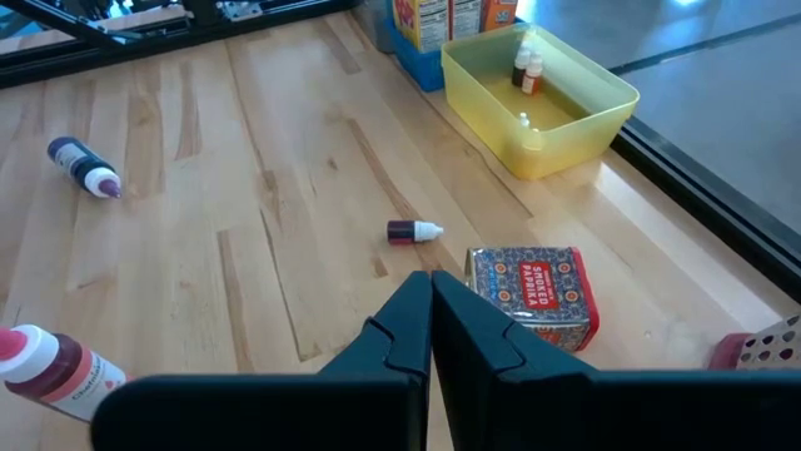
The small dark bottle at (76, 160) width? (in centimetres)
Around 3.3cm.
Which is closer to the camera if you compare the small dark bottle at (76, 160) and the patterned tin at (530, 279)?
The patterned tin.
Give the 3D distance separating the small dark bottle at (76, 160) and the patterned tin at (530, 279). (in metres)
Around 0.445m.
